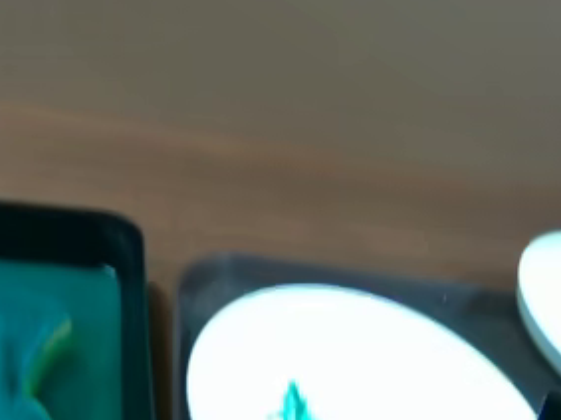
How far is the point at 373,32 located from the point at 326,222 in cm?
18.9

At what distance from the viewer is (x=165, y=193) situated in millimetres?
510

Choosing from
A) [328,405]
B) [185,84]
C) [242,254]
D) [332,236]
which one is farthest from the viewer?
[185,84]

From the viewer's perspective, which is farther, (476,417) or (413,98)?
(413,98)

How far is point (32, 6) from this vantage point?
1.725 feet

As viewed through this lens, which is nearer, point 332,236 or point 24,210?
point 24,210

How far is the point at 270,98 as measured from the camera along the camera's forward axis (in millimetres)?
611

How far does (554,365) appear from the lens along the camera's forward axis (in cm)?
42.3

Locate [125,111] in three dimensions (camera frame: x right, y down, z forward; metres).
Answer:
(-0.145, -0.092, 0.591)

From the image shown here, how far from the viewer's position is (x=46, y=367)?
1.004 ft

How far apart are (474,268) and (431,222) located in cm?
6.5

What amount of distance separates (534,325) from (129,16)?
1.305ft

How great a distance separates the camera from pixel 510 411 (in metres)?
0.363

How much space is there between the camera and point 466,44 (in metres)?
0.621

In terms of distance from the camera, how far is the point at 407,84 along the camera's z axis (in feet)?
2.068

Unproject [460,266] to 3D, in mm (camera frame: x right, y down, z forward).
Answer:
(142, 45, 529)

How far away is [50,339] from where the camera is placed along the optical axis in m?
0.304

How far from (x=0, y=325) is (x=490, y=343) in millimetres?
312

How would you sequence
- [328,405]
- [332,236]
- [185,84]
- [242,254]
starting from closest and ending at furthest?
[328,405]
[242,254]
[332,236]
[185,84]

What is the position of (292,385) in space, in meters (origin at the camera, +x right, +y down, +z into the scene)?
(0.006, 0.096, 0.357)

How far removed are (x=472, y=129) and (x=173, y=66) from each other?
0.309 metres

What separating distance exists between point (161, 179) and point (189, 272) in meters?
0.143
